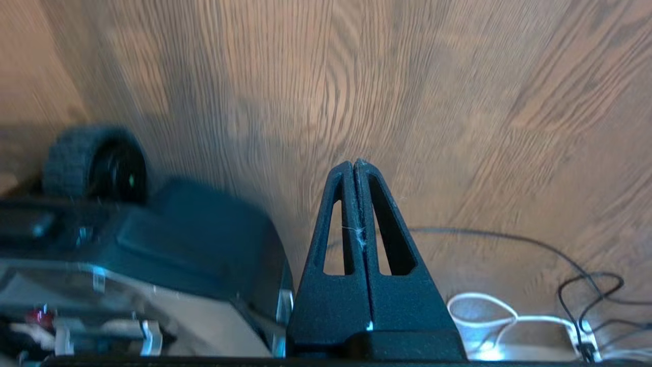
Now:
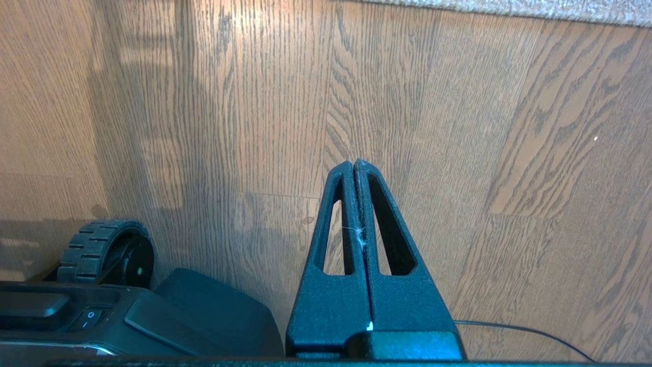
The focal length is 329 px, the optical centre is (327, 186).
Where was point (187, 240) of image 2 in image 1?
[179, 146]
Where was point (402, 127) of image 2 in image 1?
[425, 20]
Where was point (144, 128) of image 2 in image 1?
[108, 14]
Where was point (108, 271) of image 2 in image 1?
[96, 182]
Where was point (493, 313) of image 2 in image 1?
[493, 224]
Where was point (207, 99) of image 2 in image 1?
out of view
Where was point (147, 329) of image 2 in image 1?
[142, 247]
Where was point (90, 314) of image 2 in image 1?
[82, 229]
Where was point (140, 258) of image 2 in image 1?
[130, 166]
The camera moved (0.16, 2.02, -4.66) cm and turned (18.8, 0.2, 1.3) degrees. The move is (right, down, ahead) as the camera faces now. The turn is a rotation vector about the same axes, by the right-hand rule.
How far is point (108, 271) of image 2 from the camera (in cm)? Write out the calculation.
In image 1: (96, 182)
Lens distortion: small
Without the rotation = (96, 182) rotated by (-18.8, -0.2, -1.3) degrees = (83, 299)
Shift in y = 299 - 271 = 28 px
Pixels from centre = 299 - 186 = 113 px
Depth = (focal length * move down - pixels from centre * move ahead) / shift = (329 * 2.02 - 113 * (-4.66)) / 28 = (664.58 - (-526.58)) / 28 = 1191.16 / 28 = 42.5 cm
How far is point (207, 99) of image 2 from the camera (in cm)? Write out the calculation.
In image 1: out of view, so can't triangulate
Estimated depth: about 44.4 cm
